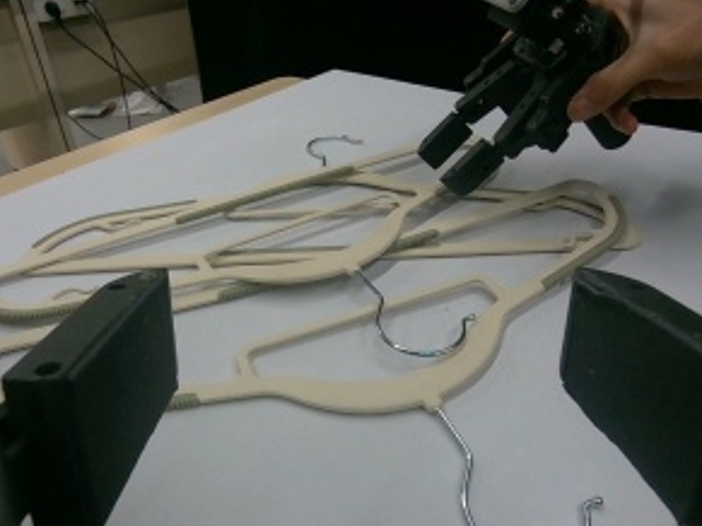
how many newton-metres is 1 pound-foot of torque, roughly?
1 pound-foot is about 1.356 newton-metres.
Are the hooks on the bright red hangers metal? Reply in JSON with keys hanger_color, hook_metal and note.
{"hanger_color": "beige", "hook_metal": true, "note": "The hangers are beige, not bright red; their hooks look like shiny silver metal."}
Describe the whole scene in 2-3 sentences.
A few cream-coloured hangers with silver hooks are piled loosely on a white surface, between two dark gripper jaws in the foreground. At the upper right, a person's hand is by a black two-fingered gripper reaching towards the hangers. Behind the table there's a dark panel, and black cables hang at the upper left.
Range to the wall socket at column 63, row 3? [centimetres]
141.5 cm
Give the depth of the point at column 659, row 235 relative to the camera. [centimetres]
36.6 cm
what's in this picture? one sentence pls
Several beige clothes hangers with metal hooks lie overlapping on a white tabletop, with dark gripper jaws at the lower edges and a hand holding another black gripper above them.
